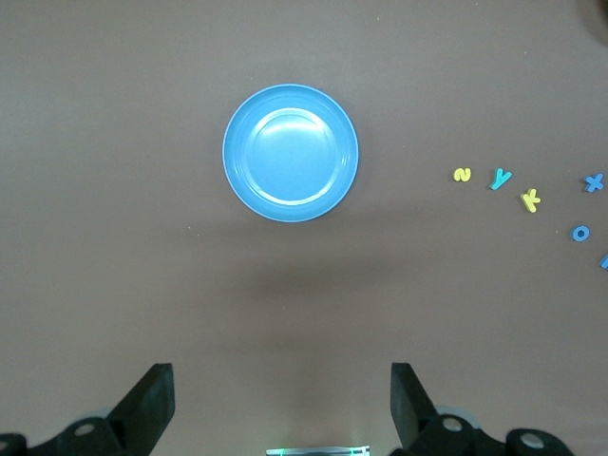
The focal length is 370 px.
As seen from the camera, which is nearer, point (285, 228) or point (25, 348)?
point (285, 228)

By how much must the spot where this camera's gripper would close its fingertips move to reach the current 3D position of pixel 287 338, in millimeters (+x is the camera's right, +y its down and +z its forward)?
(-23, 120, 464)

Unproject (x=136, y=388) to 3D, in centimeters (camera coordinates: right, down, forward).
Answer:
(-6.0, 5.5, 12.9)

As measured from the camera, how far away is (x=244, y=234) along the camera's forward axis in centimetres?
58.6

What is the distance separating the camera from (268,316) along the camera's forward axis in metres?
0.619

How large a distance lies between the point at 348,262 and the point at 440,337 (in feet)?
0.688

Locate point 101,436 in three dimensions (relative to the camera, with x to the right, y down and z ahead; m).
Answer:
(-0.057, 0.056, 0.100)

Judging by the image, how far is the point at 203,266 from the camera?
1.968 feet

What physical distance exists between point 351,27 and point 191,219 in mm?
370

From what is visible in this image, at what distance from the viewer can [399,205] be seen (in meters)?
0.574

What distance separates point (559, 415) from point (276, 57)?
0.778 m

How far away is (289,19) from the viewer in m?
0.512

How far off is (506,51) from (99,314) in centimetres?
75.9

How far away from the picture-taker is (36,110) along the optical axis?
1.784 feet

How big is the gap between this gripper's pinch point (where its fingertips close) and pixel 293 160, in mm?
424

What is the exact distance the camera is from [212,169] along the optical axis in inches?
22.15

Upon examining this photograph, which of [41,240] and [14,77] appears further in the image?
[41,240]

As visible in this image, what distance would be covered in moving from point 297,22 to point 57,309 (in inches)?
23.68

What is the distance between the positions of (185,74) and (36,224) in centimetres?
34.2

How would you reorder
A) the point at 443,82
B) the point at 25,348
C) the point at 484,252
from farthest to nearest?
the point at 25,348 → the point at 484,252 → the point at 443,82

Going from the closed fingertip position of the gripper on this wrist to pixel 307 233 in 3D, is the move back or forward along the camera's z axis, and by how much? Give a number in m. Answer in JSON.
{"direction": "forward", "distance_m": 0.421}

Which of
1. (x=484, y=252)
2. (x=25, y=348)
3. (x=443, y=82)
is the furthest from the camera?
(x=25, y=348)

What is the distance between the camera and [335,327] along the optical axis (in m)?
0.623

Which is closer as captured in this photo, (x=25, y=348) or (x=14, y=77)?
(x=14, y=77)

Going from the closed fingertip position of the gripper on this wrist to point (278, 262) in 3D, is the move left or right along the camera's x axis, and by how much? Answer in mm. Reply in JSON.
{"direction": "left", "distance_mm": 35}

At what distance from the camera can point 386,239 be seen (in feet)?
1.923

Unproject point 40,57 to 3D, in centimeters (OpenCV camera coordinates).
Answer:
(-38.4, -25.2, 52.6)
